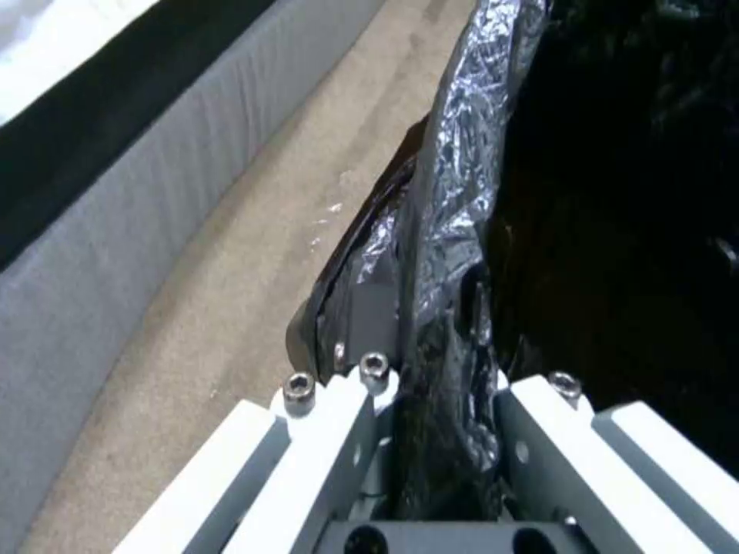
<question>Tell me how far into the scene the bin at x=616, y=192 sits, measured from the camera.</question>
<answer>8.5 in</answer>
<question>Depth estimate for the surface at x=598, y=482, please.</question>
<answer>2.5 in</answer>
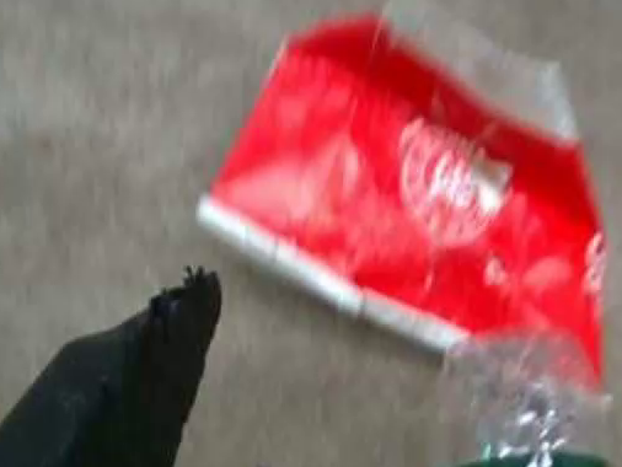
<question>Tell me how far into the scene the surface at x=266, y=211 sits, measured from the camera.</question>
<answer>9.6 in</answer>
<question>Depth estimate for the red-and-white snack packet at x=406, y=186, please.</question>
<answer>9.8 in</answer>
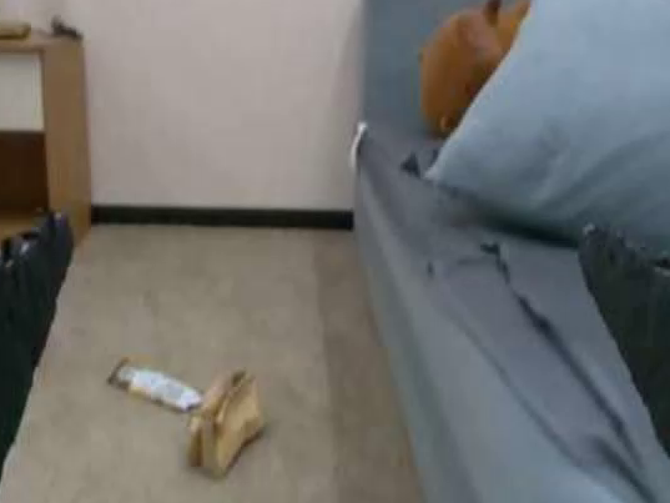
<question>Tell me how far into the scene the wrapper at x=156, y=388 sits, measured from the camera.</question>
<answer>43.1 in</answer>
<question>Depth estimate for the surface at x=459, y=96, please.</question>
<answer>53.0 in</answer>
